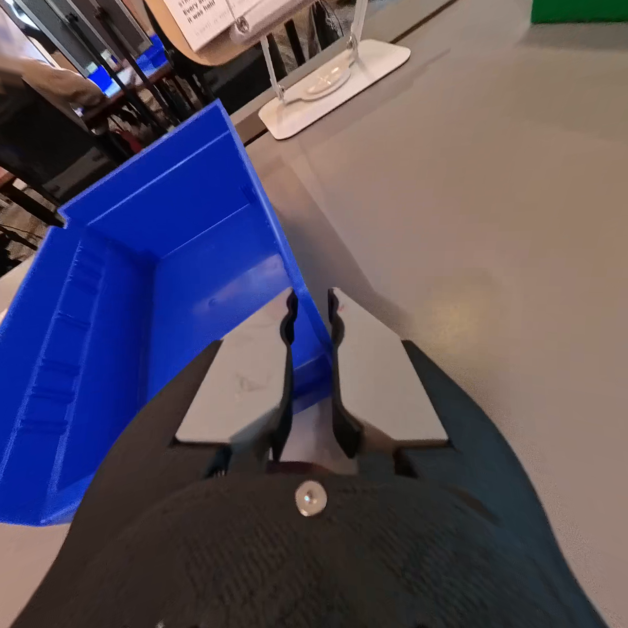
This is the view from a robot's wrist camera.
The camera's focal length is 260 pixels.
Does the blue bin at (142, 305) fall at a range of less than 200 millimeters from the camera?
No.
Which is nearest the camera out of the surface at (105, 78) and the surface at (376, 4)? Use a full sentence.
Between the surface at (105, 78) and the surface at (376, 4), the lens is nearest to the surface at (105, 78).
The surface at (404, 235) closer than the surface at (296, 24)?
Yes.
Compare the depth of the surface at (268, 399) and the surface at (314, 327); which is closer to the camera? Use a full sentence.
Between the surface at (268, 399) and the surface at (314, 327), the one closer to the camera is the surface at (268, 399).
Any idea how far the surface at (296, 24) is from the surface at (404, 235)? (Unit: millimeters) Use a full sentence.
The distance from the surface at (296, 24) to the surface at (404, 235) is 3977 millimeters.
